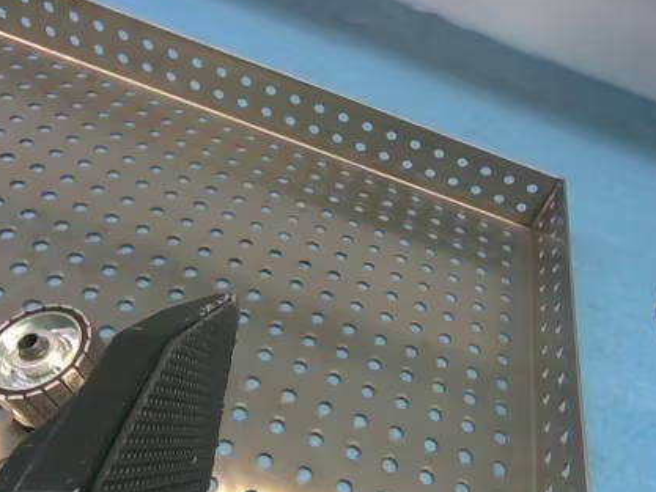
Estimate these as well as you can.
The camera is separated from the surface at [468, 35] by 599 mm.
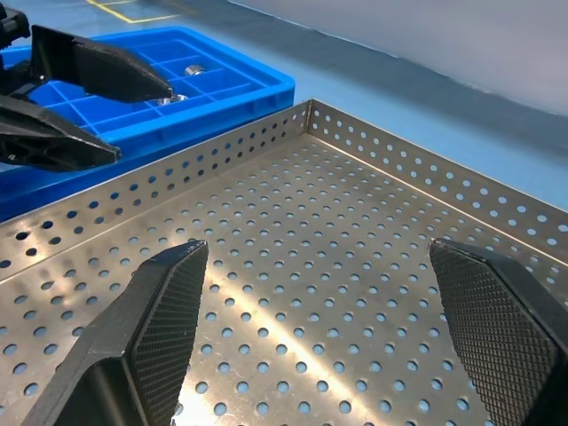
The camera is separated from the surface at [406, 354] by 217 mm.
